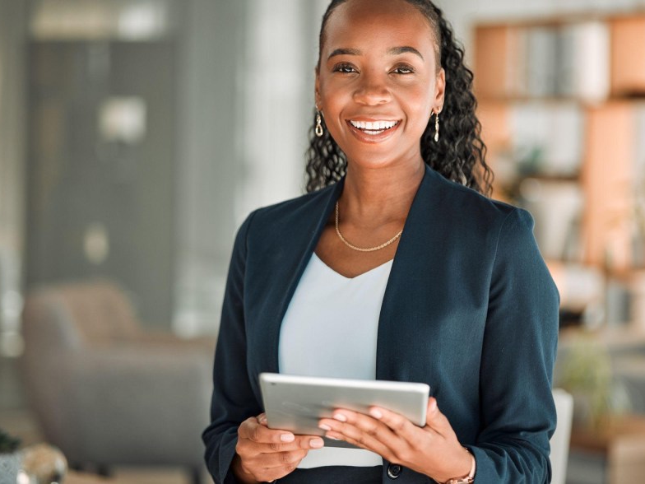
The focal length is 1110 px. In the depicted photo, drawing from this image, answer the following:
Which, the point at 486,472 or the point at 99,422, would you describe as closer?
the point at 486,472

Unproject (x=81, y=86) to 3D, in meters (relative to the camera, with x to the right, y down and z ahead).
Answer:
(-1.36, -0.88, 6.30)

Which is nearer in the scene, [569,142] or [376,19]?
[376,19]

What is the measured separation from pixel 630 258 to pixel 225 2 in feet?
9.66

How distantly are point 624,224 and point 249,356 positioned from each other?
4924 mm

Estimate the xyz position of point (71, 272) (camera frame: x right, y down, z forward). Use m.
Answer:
(-1.42, 0.17, 6.29)

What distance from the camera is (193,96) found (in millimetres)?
6859

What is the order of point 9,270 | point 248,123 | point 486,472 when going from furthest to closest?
point 248,123
point 9,270
point 486,472

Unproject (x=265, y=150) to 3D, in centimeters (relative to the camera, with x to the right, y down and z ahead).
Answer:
(-37, -60, 726)

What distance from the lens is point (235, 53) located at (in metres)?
7.05

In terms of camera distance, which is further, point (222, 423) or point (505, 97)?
point (505, 97)

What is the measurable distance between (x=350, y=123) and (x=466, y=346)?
35 cm

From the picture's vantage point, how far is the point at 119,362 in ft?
13.6

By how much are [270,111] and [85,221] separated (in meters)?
1.53

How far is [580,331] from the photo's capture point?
435cm

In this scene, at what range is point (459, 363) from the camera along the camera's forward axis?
150 centimetres

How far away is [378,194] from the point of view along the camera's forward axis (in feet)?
5.49

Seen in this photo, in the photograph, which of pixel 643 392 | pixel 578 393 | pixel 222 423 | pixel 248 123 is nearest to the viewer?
pixel 222 423

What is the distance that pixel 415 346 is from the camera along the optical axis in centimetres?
150

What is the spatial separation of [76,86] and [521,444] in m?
5.21

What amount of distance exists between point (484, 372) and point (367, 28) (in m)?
0.50

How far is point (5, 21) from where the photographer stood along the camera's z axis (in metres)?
6.02

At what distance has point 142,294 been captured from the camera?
22.1ft
